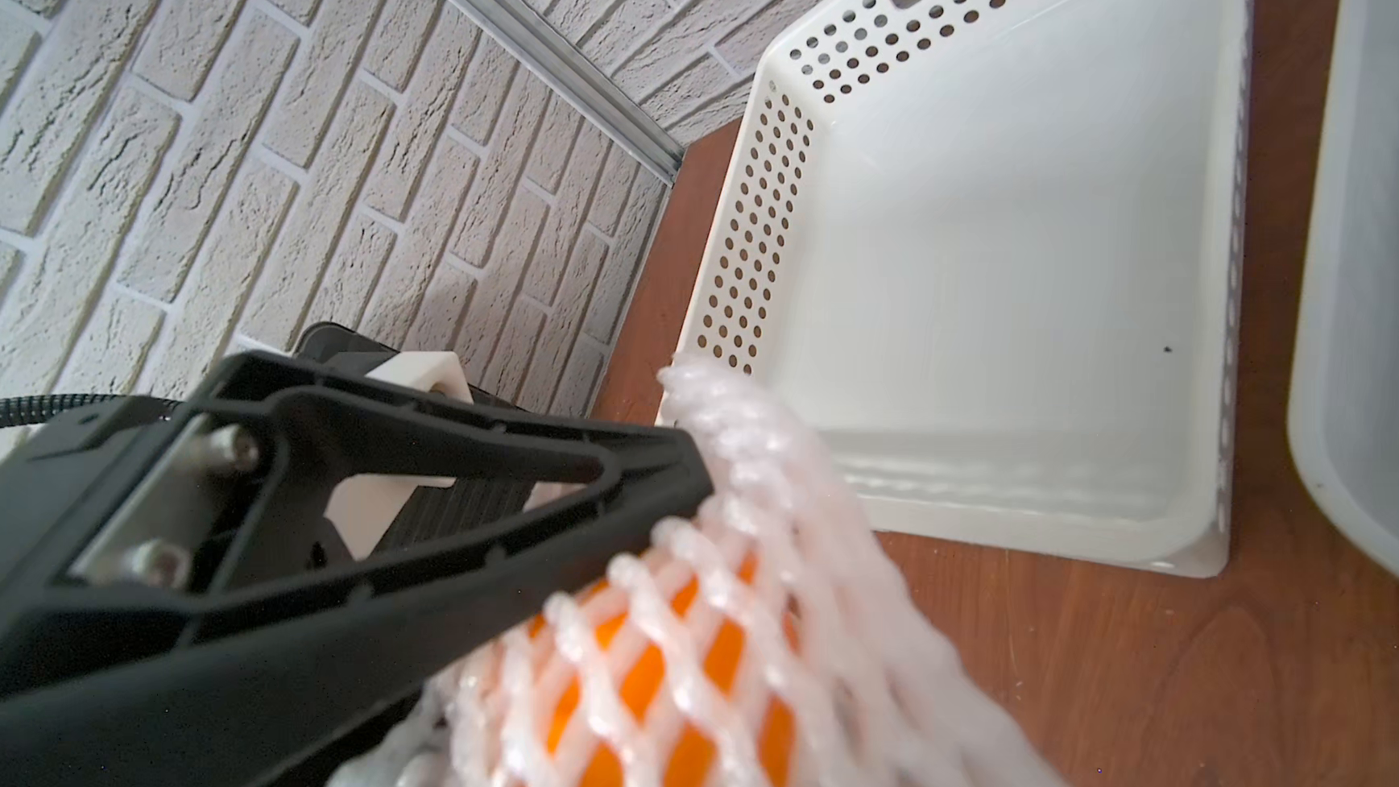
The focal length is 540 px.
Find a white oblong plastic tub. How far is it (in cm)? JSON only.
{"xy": [970, 272], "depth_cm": 30.0}
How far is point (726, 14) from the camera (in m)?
0.50
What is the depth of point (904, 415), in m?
0.30
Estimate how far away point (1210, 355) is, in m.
0.15
